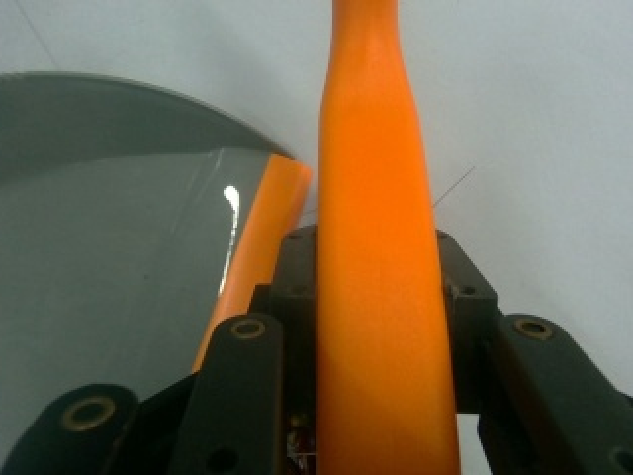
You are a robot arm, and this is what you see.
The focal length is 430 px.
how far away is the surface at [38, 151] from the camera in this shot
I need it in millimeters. Around 170 millimeters.
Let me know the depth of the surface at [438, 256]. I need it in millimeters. Around 82 millimeters.
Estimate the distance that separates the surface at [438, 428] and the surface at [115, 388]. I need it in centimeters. Around 4.9 centimeters.
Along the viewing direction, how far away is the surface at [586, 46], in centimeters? Around 18.7 centimeters.
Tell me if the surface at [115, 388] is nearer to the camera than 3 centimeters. No.
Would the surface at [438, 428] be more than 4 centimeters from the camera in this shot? Yes.
